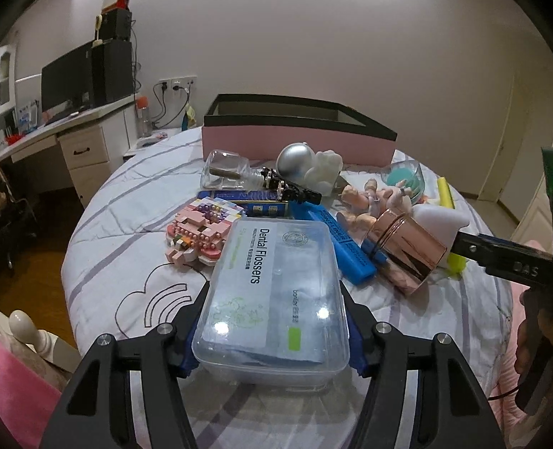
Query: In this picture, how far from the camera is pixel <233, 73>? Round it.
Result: Depth: 1.08 meters.
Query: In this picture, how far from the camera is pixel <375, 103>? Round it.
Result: Depth: 1.31 meters.
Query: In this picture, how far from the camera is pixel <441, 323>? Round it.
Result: Depth: 0.11 meters.
